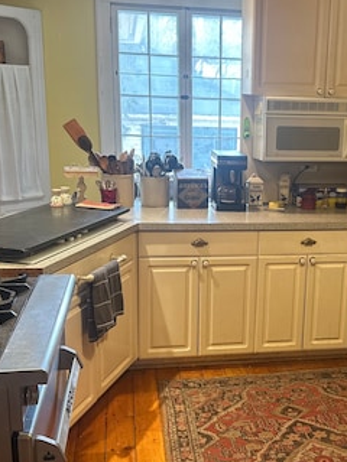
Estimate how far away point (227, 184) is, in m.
3.76
